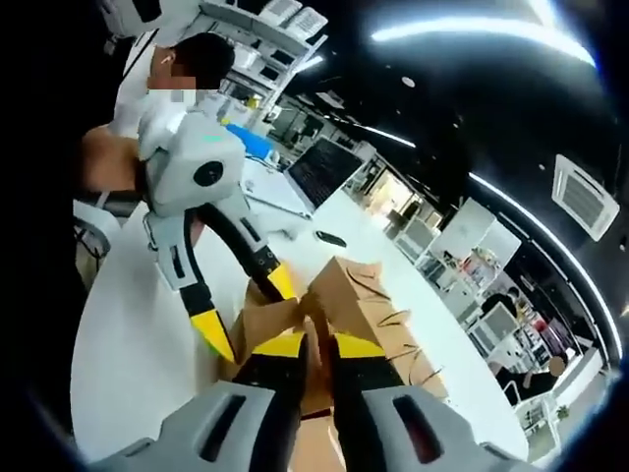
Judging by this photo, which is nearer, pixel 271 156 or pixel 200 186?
pixel 200 186

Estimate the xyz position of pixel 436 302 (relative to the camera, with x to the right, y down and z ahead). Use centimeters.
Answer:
(54.6, 29.9, 81.1)

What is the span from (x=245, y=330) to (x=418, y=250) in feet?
8.745

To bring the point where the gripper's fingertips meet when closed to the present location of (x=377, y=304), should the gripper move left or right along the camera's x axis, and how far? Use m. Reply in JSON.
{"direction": "right", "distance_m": 0.079}

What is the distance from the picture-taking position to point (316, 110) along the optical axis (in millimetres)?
4753

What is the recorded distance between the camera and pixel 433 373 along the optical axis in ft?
0.698

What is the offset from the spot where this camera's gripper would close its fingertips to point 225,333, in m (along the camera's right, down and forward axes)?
(-0.082, 0.018, 0.006)

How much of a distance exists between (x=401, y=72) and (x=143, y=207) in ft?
10.862

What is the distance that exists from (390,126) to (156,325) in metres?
5.118

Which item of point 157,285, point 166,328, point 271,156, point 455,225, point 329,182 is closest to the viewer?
point 166,328

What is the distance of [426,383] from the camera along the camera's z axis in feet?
0.615

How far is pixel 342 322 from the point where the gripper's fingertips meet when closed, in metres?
0.170

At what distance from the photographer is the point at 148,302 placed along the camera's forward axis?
0.166 meters

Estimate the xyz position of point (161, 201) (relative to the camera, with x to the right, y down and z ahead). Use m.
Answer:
(-0.108, -0.025, 0.112)

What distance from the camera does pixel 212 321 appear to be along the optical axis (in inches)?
5.12

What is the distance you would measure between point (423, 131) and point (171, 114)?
436.1cm

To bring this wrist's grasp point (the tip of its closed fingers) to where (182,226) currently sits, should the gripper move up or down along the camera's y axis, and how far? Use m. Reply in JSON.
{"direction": "up", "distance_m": 0.064}

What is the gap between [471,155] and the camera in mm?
2678

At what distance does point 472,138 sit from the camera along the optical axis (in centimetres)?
224.9

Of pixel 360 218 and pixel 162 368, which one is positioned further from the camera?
pixel 360 218

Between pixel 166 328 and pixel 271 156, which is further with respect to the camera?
pixel 271 156

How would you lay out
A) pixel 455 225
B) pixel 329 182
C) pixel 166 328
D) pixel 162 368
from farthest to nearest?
pixel 455 225
pixel 329 182
pixel 166 328
pixel 162 368

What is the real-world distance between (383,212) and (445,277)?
230.9cm

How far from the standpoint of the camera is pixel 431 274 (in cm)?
376.7

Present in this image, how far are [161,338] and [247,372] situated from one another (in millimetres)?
164

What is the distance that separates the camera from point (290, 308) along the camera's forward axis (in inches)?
6.38

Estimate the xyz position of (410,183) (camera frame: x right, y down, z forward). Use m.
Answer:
(2.352, -1.385, 4.816)
